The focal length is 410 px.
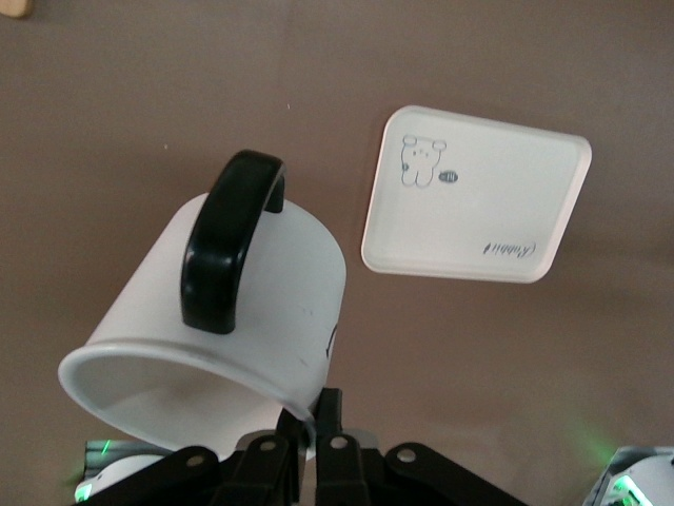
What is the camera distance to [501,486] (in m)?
0.84

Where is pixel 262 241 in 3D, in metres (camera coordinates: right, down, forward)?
(-0.029, -0.006, 0.150)

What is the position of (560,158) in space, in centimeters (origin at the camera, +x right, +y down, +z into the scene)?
(30.5, -13.7, 56.1)

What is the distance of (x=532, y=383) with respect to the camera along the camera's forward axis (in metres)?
0.73

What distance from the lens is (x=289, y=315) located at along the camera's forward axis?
141 millimetres

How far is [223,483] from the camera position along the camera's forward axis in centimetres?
9.8

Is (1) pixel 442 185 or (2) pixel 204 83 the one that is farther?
(1) pixel 442 185

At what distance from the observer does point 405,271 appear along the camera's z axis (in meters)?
0.58

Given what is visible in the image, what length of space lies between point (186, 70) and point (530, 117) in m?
0.42

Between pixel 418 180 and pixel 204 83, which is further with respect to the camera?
pixel 418 180

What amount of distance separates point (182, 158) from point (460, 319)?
1.507 feet

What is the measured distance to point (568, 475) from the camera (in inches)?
34.38

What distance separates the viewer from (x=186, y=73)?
43.3cm

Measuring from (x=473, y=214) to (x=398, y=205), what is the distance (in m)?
0.11

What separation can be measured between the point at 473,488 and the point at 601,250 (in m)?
0.67

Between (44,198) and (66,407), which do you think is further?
(66,407)

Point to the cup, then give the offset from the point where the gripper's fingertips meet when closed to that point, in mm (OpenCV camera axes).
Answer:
(253,306), offset (-18, -46, -31)

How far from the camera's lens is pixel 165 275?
0.14 meters
